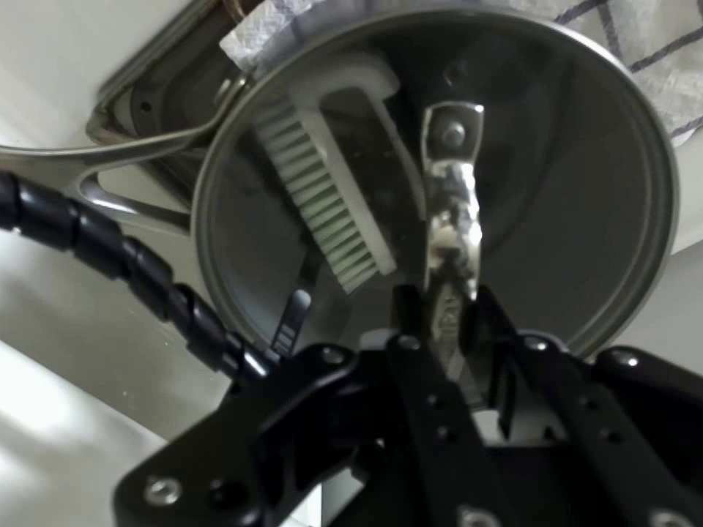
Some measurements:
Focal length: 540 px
Q1. From this vantage point, how far off is the spot at x=356, y=212?
1: 7 cm
2: 13 cm
3: 48 cm
4: 25 cm
A1. 4

Q2. How far does the spot at x=264, y=449 lie from the point of view of this shot?
1: 6 cm
2: 3 cm
3: 9 cm
4: 16 cm
A2. 3

Q3. Estimate how far from the lens the spot at x=455, y=415 is.
1: 9 cm
2: 13 cm
A3. 1

Q4. Along the viewing direction, how far away is the spot at x=625, y=191?
1: 10 cm
2: 85 cm
3: 20 cm
4: 41 cm
A4. 3

Q5. is the spot at x=616, y=303 nearer to camera compared to the spot at x=528, y=349
1: No
2: Yes
A5. 1

Q6. Depth reading at the spot at x=17, y=331?
1: 49 cm
2: 11 cm
3: 29 cm
4: 18 cm
A6. 3

